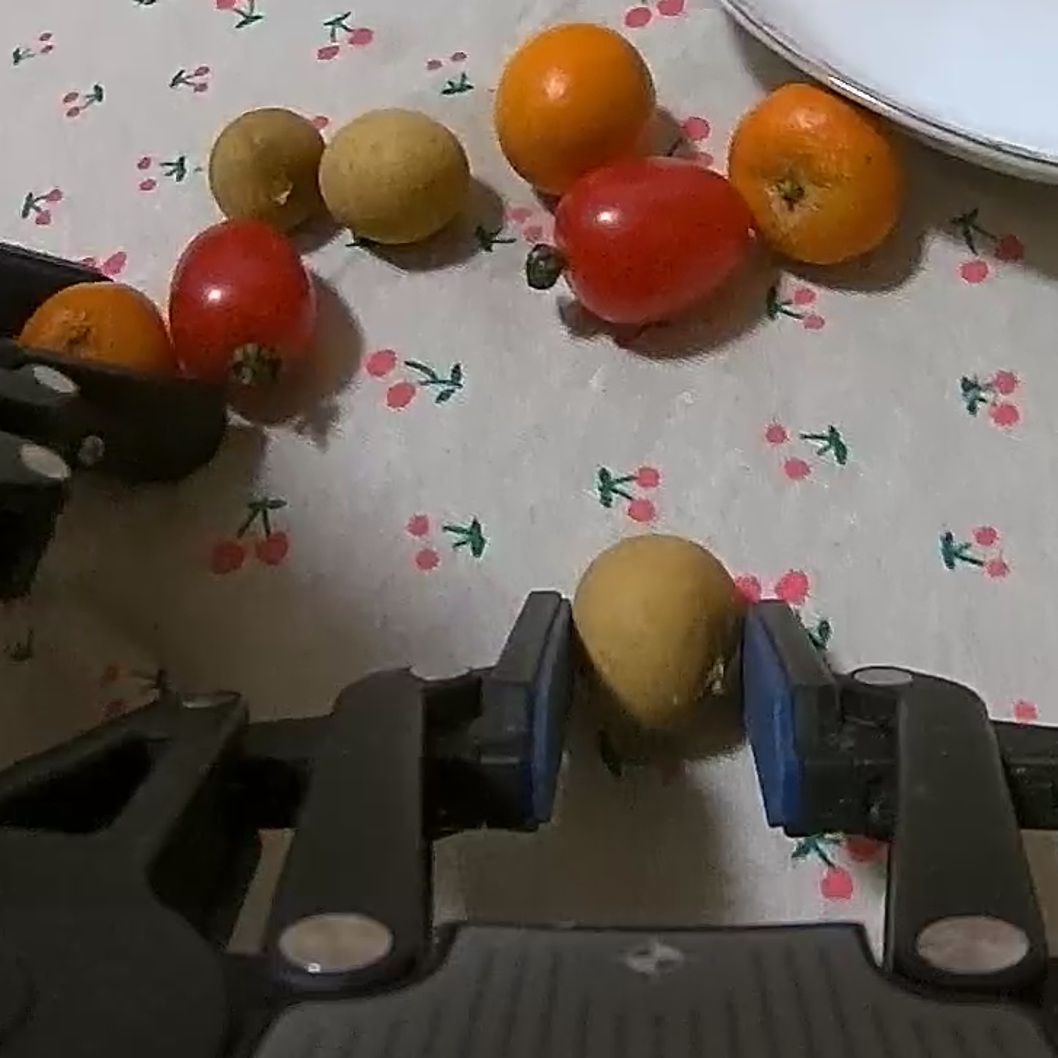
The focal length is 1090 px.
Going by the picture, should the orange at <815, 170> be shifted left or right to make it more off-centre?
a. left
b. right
b
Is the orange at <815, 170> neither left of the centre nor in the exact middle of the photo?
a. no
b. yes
b
